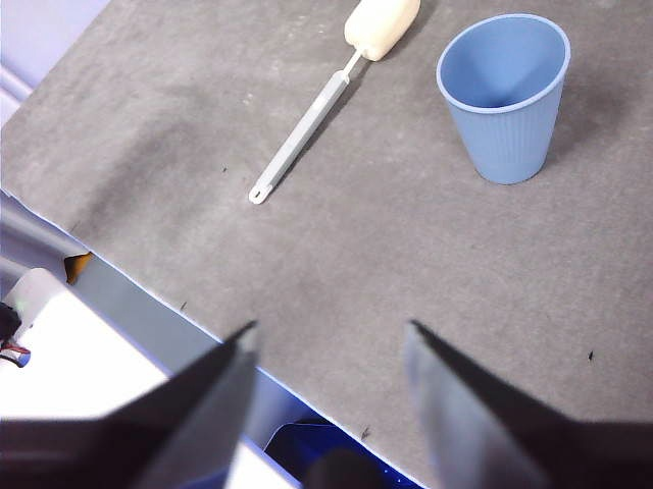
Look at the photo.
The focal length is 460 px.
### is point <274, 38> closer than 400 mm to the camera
no

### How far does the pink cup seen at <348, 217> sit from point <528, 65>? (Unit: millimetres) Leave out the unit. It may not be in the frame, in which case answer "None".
None

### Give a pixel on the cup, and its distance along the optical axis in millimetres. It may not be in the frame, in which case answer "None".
<507, 97>, 369 mm

